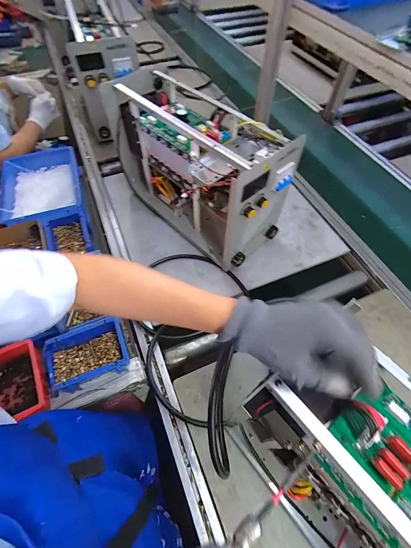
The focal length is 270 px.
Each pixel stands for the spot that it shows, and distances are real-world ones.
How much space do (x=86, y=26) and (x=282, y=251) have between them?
3.251 ft

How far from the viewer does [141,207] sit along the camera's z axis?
860 millimetres

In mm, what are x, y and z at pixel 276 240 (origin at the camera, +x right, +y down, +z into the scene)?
(203, -96, 777)

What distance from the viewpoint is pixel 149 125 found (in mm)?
644

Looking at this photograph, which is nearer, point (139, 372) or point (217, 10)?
point (139, 372)

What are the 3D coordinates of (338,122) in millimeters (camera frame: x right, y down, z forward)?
(555, -629, 1129)

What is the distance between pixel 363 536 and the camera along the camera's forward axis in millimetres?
343

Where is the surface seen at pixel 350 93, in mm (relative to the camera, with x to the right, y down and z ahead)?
(654, -818, 1226)

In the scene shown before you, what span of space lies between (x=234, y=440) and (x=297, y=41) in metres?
1.842

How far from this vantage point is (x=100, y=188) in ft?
3.077

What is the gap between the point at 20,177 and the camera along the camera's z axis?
840 millimetres

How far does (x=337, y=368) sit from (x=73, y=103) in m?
1.460

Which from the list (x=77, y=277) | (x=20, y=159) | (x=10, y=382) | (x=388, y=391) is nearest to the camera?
(x=77, y=277)

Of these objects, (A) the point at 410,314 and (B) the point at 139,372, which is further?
(A) the point at 410,314

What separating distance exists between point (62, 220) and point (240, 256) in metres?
0.483

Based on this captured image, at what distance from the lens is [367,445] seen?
0.296 metres

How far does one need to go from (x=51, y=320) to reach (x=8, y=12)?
7.225 feet

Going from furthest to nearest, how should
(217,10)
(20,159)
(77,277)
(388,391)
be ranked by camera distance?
1. (217,10)
2. (20,159)
3. (388,391)
4. (77,277)

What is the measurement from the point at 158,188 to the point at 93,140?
497mm

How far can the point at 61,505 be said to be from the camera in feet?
0.857

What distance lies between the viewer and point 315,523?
0.450 meters

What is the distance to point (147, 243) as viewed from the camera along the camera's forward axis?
79.2 centimetres

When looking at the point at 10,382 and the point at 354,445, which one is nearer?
the point at 354,445
